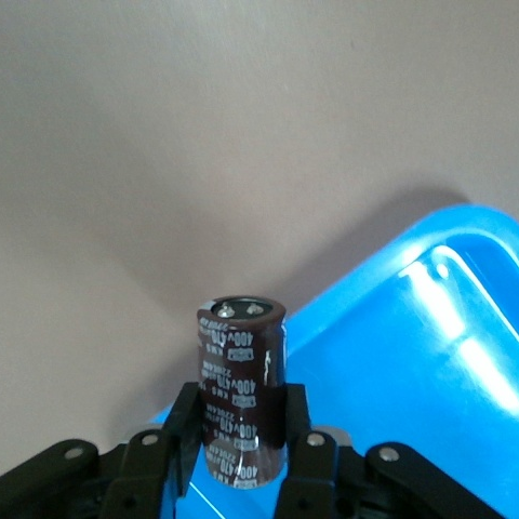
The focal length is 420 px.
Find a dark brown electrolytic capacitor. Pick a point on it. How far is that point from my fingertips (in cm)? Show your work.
Where the fingertips would meet: at (243, 422), depth ≈ 16.4 cm
Dark brown electrolytic capacitor: at (240, 329), depth ≈ 12.9 cm
Ahead = object depth − fingertip depth = 12.9 − 16.4 = -3.5 cm
Right of the fingertips ≈ 0.1 cm
Down from the fingertips ≈ -4.2 cm
Total distance = √(ahead² + right² + down²) = √((-3.5)² + 0.1² + (-4.2)²) = 5.5 cm
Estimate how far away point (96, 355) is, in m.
0.25
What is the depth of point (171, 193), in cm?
23.1
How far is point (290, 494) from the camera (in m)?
0.09
